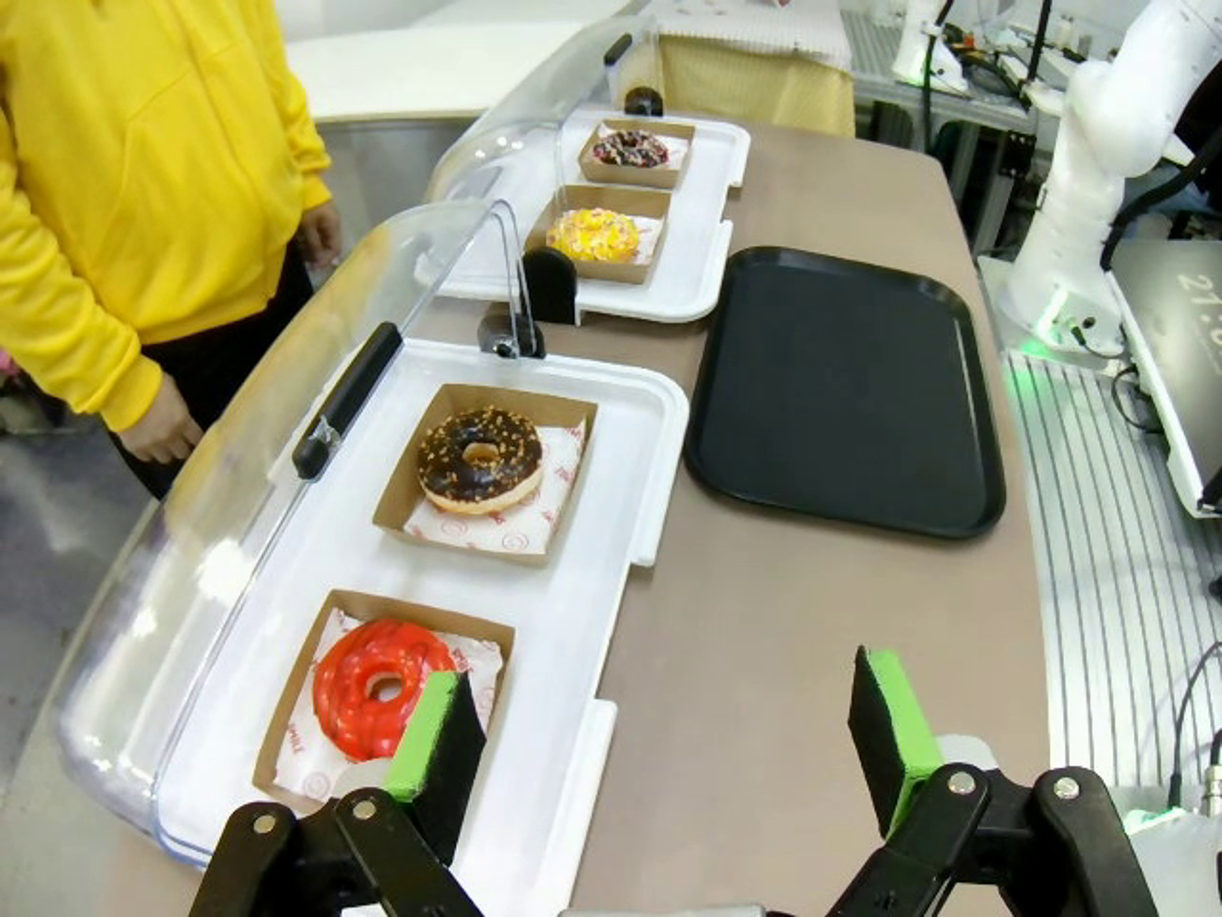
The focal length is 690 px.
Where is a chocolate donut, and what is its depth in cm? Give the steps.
Position in the image: (482, 459)
Edges: (417, 460), (541, 460)
Apparent size = 541 − 417 = 124 px
True size ≈ 9.4 cm
Distance from the camera = focal length × true size / apparent size = 690 × 9.4 / 124 = 52.3 cm
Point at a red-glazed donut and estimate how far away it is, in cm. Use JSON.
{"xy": [384, 650], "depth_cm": 39.5}
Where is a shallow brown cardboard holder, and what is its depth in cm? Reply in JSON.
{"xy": [545, 409], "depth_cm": 54.0}
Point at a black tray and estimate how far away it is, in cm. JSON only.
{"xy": [842, 400], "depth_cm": 58.0}
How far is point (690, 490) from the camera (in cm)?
52.2
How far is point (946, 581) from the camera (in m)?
0.47
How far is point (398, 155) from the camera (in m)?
1.11
